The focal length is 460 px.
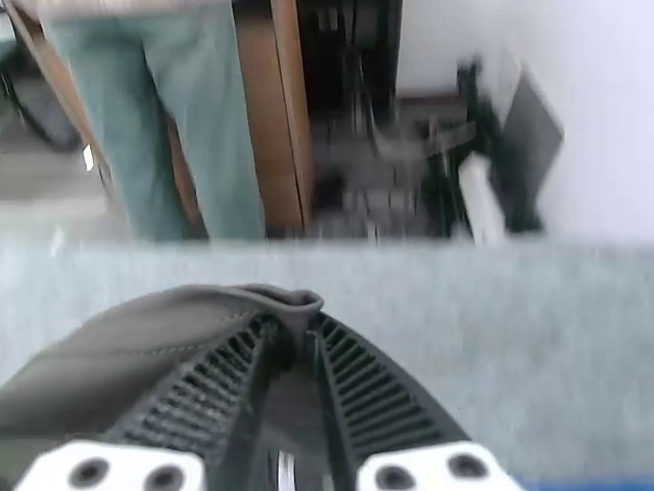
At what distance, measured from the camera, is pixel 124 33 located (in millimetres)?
773

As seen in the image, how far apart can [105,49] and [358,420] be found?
2.849 ft

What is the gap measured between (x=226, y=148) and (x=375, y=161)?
2.034 feet

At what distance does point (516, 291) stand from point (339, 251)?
142 millimetres

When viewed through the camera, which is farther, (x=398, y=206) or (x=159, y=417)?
(x=398, y=206)

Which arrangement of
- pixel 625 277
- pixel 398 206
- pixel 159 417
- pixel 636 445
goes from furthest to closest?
pixel 398 206, pixel 625 277, pixel 636 445, pixel 159 417

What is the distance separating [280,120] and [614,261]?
86.5 centimetres

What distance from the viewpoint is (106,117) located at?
0.873 meters

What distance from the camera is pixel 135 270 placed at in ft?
1.326

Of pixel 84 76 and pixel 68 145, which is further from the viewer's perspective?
pixel 68 145

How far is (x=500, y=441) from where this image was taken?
0.297 m

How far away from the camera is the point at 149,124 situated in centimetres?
90.6

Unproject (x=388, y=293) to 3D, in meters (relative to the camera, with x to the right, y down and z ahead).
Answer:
(0.054, 0.042, 0.367)

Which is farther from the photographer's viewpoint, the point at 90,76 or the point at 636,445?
the point at 90,76

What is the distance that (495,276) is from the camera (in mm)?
366

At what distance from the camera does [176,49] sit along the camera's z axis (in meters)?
0.787

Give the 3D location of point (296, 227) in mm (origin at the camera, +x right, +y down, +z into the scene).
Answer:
(-69, -34, 1305)

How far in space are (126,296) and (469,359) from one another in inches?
10.92

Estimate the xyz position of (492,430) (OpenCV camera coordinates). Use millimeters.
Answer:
(110, 123, 301)

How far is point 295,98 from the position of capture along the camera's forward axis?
1139mm

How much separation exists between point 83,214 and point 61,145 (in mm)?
375

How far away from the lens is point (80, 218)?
145.9 cm

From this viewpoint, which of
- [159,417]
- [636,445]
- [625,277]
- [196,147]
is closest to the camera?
[159,417]
